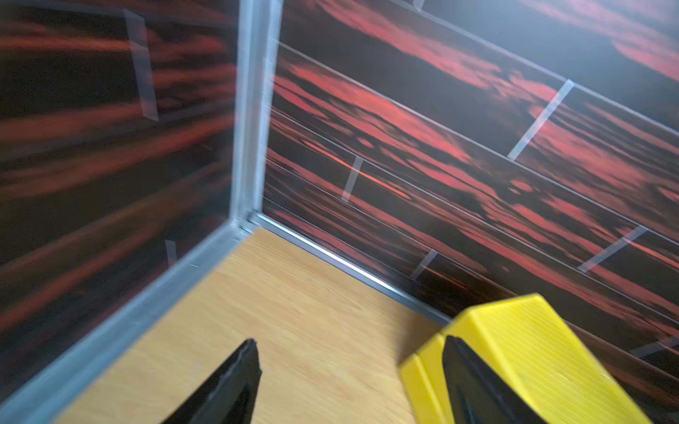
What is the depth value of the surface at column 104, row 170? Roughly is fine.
around 29 cm
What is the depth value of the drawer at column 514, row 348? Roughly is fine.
around 31 cm
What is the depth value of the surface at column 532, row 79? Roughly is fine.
around 30 cm
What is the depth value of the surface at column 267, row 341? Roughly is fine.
around 42 cm
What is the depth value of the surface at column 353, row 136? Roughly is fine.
around 42 cm
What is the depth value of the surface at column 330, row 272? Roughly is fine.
around 57 cm
